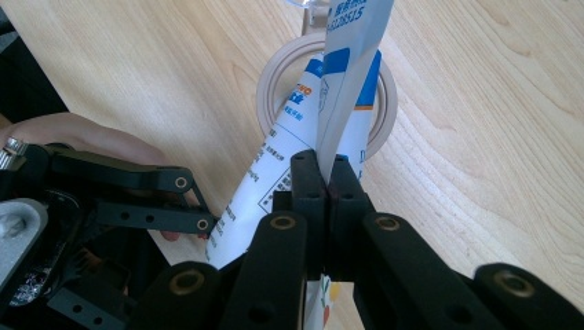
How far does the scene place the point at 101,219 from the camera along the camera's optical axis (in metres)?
0.128

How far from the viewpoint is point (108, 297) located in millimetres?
140

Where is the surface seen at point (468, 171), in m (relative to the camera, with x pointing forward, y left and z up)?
(0.258, -0.154, -0.006)

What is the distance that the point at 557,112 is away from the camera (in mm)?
261

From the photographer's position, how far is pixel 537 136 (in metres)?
0.260

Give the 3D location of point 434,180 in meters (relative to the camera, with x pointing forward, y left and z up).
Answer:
(0.258, -0.123, -0.014)

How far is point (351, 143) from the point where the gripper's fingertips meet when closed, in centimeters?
2.2

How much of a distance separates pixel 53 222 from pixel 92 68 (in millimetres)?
190

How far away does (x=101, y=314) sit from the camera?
0.131 m

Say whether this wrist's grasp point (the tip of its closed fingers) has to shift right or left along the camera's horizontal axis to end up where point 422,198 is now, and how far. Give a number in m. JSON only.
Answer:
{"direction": "right", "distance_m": 0.103}

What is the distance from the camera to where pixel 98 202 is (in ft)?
0.415

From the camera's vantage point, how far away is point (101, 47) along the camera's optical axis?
259mm

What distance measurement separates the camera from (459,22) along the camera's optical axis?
0.864ft

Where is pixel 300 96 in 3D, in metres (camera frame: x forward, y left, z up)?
(0.132, -0.004, 0.030)

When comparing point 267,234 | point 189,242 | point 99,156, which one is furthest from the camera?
point 189,242

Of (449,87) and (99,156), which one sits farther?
(449,87)

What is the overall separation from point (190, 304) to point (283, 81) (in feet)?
0.476

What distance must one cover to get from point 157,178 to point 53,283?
0.060 metres

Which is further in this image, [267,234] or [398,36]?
[398,36]

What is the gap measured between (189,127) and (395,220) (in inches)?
8.63

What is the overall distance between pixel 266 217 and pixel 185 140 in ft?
0.666

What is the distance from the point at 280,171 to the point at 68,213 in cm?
8.8

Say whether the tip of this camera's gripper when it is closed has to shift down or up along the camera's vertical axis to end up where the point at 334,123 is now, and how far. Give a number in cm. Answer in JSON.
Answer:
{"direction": "up", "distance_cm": 2.0}

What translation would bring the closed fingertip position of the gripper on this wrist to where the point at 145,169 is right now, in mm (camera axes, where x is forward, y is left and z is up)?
(21, 74, 4)

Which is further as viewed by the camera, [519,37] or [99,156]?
[519,37]

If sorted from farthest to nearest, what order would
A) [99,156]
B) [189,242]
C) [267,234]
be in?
[189,242]
[99,156]
[267,234]

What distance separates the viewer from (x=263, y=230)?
0.228 feet
